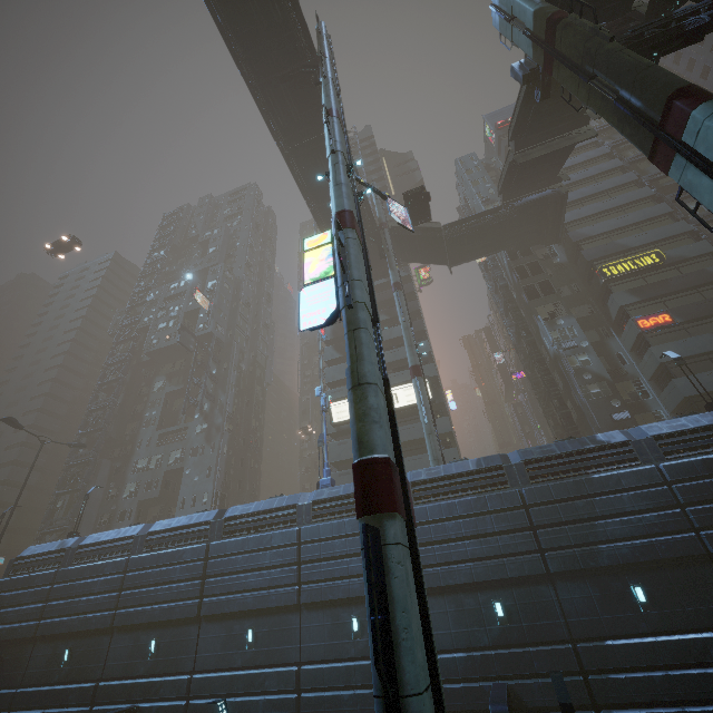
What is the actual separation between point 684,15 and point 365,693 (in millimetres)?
31080

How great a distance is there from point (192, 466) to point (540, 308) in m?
42.7

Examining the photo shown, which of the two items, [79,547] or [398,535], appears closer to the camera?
[398,535]

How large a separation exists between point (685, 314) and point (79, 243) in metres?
62.8

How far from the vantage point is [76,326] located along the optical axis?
7069cm

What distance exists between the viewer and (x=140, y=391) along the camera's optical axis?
5378 cm

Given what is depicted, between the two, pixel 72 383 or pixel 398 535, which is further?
pixel 72 383

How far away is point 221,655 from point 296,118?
36757 mm

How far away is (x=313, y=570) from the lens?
61.1 ft

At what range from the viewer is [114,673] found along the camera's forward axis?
19.4 m

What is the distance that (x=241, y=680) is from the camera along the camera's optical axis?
17.1 meters

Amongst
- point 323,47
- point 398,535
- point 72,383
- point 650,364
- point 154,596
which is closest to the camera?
point 398,535

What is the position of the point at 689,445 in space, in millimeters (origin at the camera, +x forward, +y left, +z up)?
(16562, -15450, -4115)

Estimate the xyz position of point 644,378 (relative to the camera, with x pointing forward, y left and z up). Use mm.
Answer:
(29594, -23906, -1803)

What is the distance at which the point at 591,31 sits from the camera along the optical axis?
13.7 m

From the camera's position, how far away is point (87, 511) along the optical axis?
42781 mm

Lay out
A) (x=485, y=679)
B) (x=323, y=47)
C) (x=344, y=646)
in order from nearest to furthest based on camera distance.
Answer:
1. (x=485, y=679)
2. (x=344, y=646)
3. (x=323, y=47)

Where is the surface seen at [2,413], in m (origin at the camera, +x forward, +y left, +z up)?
(62.84, 62.35, -10.11)

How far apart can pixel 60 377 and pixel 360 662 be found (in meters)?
73.0

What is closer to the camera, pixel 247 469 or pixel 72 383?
pixel 247 469

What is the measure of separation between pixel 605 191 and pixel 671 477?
35.0 m

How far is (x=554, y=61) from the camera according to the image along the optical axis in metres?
16.2

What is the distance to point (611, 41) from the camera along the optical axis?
12844 mm
